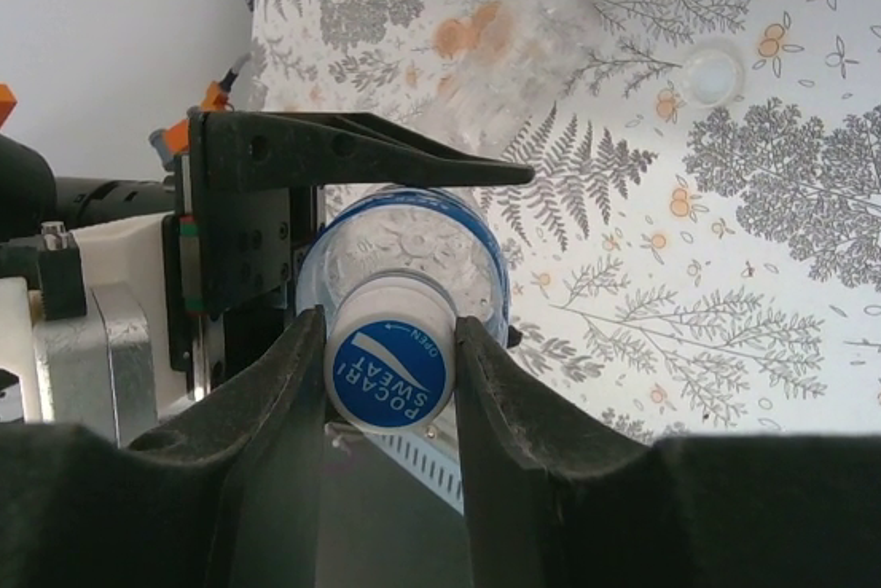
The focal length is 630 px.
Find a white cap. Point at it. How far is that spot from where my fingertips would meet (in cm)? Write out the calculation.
Where the fingertips would meet: at (394, 325), depth ≈ 14.9 cm
White cap: at (389, 357), depth ≈ 13.5 cm
Forward = object depth - fingertip depth = 13.5 - 14.9 = -1.4 cm
Right of the fingertips ≈ -0.1 cm
Down from the fingertips ≈ 0.5 cm
Straight-line distance = √(forward² + right² + down²) = √((-1.4)² + (-0.1)² + 0.5²) = 1.5 cm
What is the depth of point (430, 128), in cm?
52.2
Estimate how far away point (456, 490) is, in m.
0.527
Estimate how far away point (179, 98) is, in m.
0.763
